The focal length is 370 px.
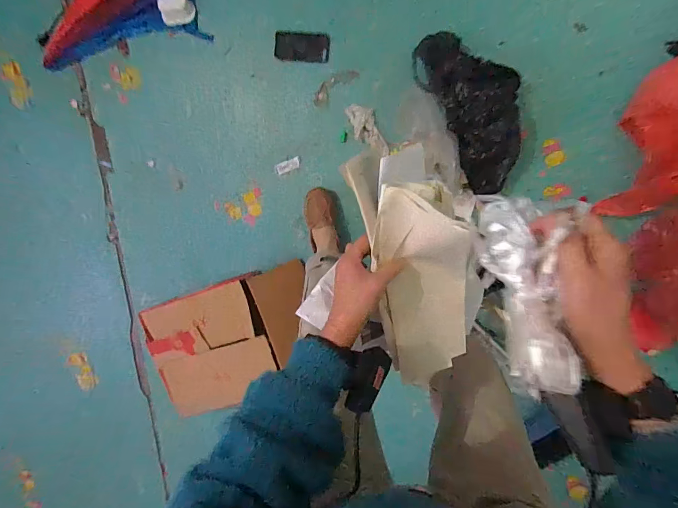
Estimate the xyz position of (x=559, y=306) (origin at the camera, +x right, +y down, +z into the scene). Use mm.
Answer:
(185, 44, 311)

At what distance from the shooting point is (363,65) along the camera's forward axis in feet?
3.220

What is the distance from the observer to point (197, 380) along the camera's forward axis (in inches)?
45.36

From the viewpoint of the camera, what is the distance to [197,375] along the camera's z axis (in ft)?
3.789

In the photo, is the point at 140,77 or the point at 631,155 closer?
the point at 631,155

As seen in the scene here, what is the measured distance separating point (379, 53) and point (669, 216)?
845mm

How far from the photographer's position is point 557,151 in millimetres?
989

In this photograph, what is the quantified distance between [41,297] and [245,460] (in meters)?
0.980

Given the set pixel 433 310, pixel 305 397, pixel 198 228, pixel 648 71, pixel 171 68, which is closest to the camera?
pixel 305 397

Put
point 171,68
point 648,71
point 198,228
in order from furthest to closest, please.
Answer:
point 198,228 > point 171,68 > point 648,71

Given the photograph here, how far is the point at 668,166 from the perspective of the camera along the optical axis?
892 mm

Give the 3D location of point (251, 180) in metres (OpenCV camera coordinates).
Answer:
(-0.263, -0.225, 1.126)

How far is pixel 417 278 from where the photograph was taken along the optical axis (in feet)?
1.540

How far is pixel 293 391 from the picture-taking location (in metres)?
0.363

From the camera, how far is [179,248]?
4.004 feet

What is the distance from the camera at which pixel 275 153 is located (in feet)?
3.595

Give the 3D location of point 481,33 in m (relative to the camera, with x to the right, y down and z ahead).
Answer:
(0.383, -0.591, 0.966)

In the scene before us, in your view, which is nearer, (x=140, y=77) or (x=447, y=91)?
(x=447, y=91)

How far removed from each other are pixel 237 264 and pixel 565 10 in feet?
3.790

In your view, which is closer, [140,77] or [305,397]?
[305,397]

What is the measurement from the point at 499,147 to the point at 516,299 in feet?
2.331

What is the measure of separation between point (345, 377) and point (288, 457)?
0.302ft

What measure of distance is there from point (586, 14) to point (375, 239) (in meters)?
0.951
